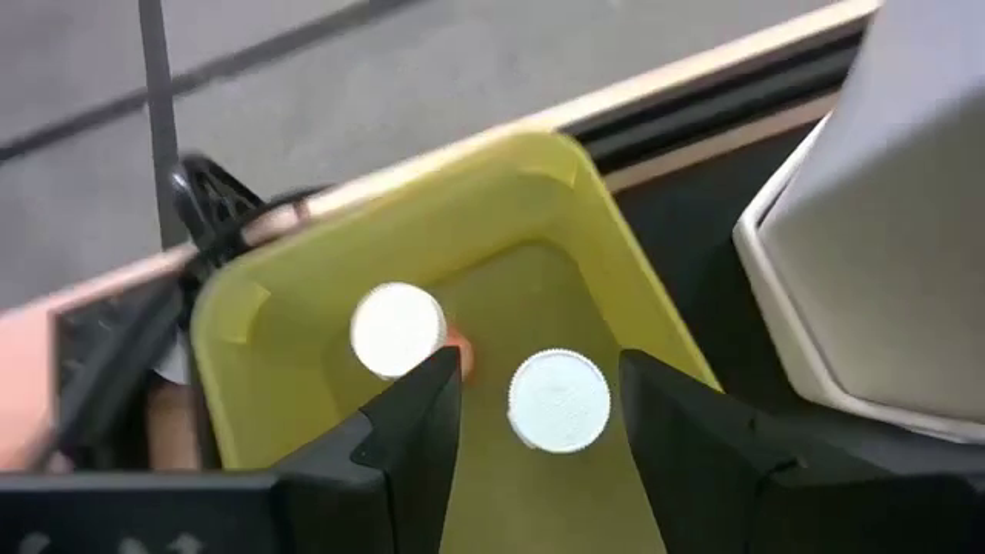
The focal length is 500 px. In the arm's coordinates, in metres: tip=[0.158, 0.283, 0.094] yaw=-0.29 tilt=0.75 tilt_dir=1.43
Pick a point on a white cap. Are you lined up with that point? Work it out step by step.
White cap: pixel (559, 390)
Going straight down, the gripper lands at: (549, 392)
Error right in the image ~ 0.003 m
Error up in the image ~ 0.001 m
Image right, in the arm's axes = (cos(yaw), sin(yaw)) = (cos(-0.29), sin(-0.29)) = (0.958, -0.286)
Image up, in the arm's axes = (-sin(yaw), cos(yaw)) = (0.286, 0.958)
Move = error right * image right + error up * image up = 0.003 * (0.958, -0.286) + 0.001 * (0.286, 0.958) = (0.003, 0.000) m
New position = tip + move = (0.158, 0.283) + (0.003, 0.000) = (0.161, 0.283) m
Length of the move = sqrt(0.003**2 + 0.000**2) = 0.003 m
Lined up (within 0.02 m)? 0.003 < 0.02, so yes
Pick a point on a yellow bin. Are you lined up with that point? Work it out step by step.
Yellow bin: pixel (504, 233)
Going straight down, the gripper lands at: (549, 392)
Error right in the image ~ -0.018 m
Error up in the image ~ 0.075 m
Image right, in the arm's axes = (cos(yaw), sin(yaw)) = (cos(-0.29), sin(-0.29)) = (0.958, -0.286)
Image up, in the arm's axes = (-sin(yaw), cos(yaw)) = (0.286, 0.958)
Move = error right * image right + error up * image up = -0.018 * (0.958, -0.286) + 0.075 * (0.286, 0.958) = (0.004, 0.077) m
New position = tip + move = (0.158, 0.283) + (0.004, 0.077) = (0.162, 0.360) m
Length of the move = sqrt(0.004**2 + 0.077**2) = 0.077 m
Lined up (within 0.02 m)? 0.077 >= 0.02, so no
